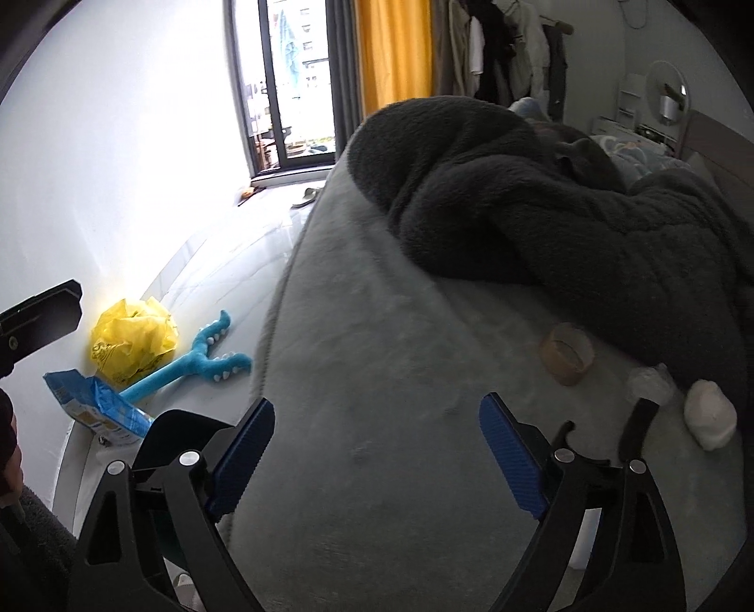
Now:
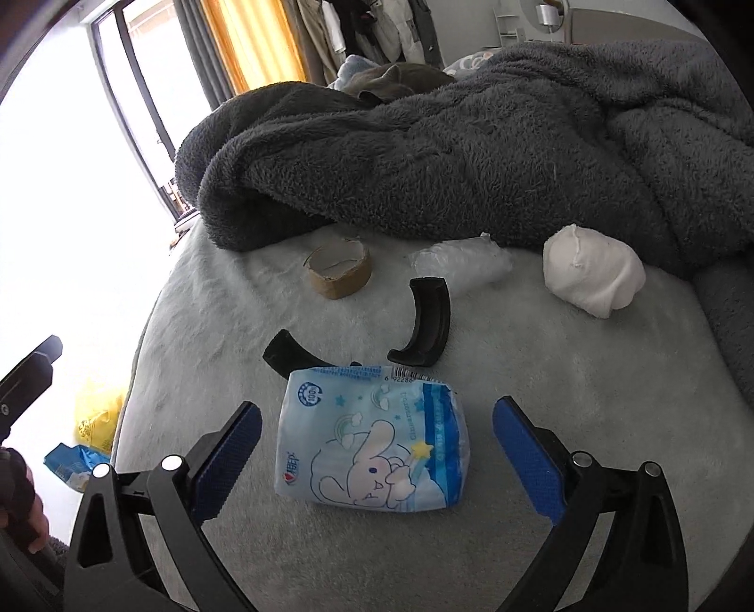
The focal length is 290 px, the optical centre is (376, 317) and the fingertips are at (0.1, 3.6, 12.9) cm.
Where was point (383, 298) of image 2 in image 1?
[598, 395]
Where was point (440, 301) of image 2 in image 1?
[648, 419]
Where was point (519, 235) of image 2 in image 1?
[678, 371]
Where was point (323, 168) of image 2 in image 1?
[587, 254]
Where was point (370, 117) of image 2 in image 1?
[603, 209]
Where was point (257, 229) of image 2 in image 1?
[466, 260]
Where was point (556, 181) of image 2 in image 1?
[713, 342]
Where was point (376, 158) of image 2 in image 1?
[619, 264]
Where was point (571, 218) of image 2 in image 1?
[709, 371]
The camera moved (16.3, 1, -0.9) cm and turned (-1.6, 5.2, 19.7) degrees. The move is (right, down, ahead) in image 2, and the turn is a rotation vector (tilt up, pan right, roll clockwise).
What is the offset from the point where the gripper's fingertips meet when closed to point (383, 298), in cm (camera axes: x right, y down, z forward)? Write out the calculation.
Same point in image 1: (598, 395)
Lens distortion: too large to triangulate
Depth by eye ≈ 19.3 cm
Right of the camera = (x − centre x) × depth / focal length = (383 − 376) × 19.3 / 290 = 0.5 cm
Down from the camera = (y − centre y) × depth / focal length = (298 − 317) × 19.3 / 290 = -1.3 cm
From the fingertips = (right, down, depth) − fingertips = (0.5, -1.3, 19.3) − (0.1, 3.6, 12.9) = (0.4, -4.9, 6.4) cm
Would the fingertips close on that exact spot? no
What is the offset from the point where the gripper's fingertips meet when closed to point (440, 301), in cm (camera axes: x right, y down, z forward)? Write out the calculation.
Same point in image 1: (648, 419)
Lens distortion: too large to triangulate
Depth by eye ≈ 15.3 cm
Right of the camera = (x − centre x) × depth / focal length = (440 − 376) × 15.3 / 290 = 3.4 cm
Down from the camera = (y − centre y) × depth / focal length = (301 − 317) × 15.3 / 290 = -0.8 cm
From the fingertips = (right, down, depth) − fingertips = (3.4, -0.8, 15.3) − (0.1, 3.6, 12.9) = (3.3, -4.4, 2.4) cm
Would the fingertips close on that exact spot? no
